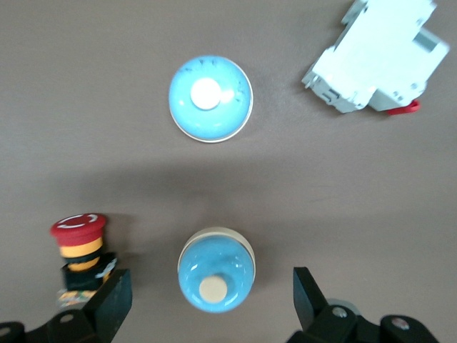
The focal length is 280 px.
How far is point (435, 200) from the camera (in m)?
0.22
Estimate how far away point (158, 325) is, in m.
0.24
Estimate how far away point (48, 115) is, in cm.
22.1
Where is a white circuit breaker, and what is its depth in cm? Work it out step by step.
Location: (380, 64)
Edges: (345, 29), (426, 83)
Span in pixels = √((426 - 345)² + (83 - 29)²) = 97 px
Actual span ≈ 6.2 cm
Distance from the camera = focal length · actual span / span in pixels = 280 · 6.2 / 97 = 17.9 cm
